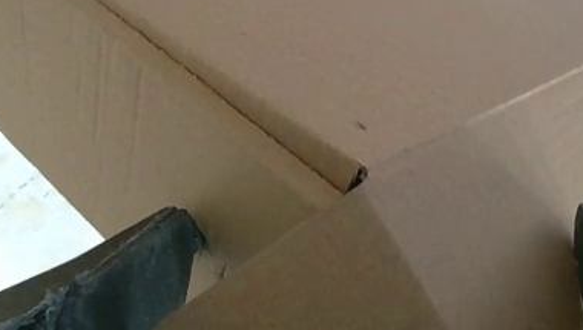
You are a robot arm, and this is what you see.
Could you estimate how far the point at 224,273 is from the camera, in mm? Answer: About 152 mm
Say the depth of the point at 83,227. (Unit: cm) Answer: About 33.2 cm
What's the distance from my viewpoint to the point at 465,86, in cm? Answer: About 15.5 cm
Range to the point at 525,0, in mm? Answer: About 221 mm
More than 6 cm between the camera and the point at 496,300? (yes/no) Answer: Yes
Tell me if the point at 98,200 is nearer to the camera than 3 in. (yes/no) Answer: No
